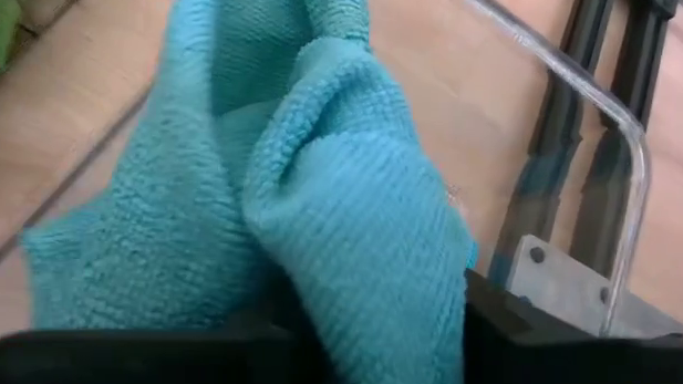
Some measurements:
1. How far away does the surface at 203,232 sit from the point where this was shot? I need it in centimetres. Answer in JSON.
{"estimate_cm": 8.2}
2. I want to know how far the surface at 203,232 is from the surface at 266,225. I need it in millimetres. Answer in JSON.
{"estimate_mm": 20}
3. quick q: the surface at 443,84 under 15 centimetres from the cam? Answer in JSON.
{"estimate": false}
